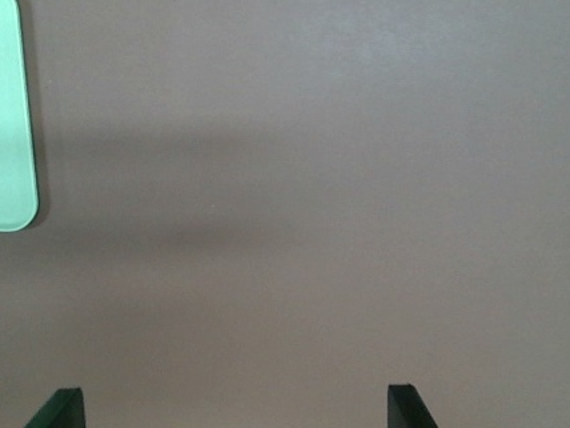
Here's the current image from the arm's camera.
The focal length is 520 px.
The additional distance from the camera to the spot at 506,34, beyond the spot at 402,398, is 38.0 cm.
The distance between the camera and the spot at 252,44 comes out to 52.1 cm.
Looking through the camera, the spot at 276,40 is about 52.0 cm away.
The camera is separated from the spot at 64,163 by 55.3 cm.
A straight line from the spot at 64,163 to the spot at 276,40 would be 26.3 cm long.
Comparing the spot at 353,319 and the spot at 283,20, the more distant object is the spot at 353,319.
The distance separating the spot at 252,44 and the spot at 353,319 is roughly 32.5 cm.
